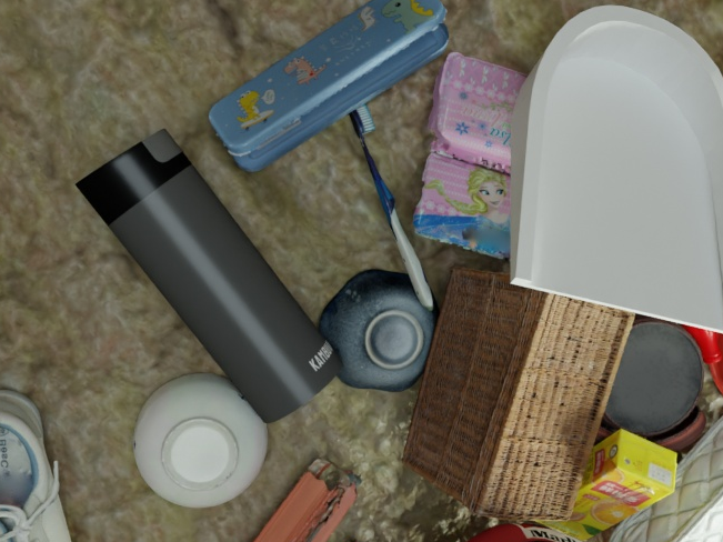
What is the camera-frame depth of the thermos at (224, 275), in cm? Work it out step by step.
Edges: (120, 153), (311, 398)
Physical size parallel to the image plane ≈ 24.9 cm
Size in the image = √((311 − 120)² + (398 − 153)²) = 311 px
Focal length ≈ 1020 px
Depth = focal length × physical size ÷ size in the image = 1020 × 24.9 ÷ 311 = 81.7 cm
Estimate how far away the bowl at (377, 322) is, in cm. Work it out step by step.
Edges: (377, 269), (377, 390)
Physical size parallel to the image plane ≈ 10.2 cm
Size in the image = 390 − 269 = 121 px
Depth = focal length × physical size ÷ size in the image = 1020 × 10.2 ÷ 121 = 86.0 cm
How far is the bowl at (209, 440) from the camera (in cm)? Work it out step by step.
Edges: (133, 440), (268, 440)
Physical size parallel to the image plane ≈ 11.2 cm
Size in the image = 268 − 133 = 135 px
Depth = focal length × physical size ÷ size in the image = 1020 × 11.2 ÷ 135 = 84.6 cm
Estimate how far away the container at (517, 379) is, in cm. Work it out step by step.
Edges: (546, 293), (476, 514)
Physical size parallel to the image plane ≈ 19.1 cm
Size in the image = √((546 − 476)² + (514 − 293)²) = 232 px
Depth = focal length × physical size ÷ size in the image = 1020 × 19.1 ÷ 232 = 84.0 cm
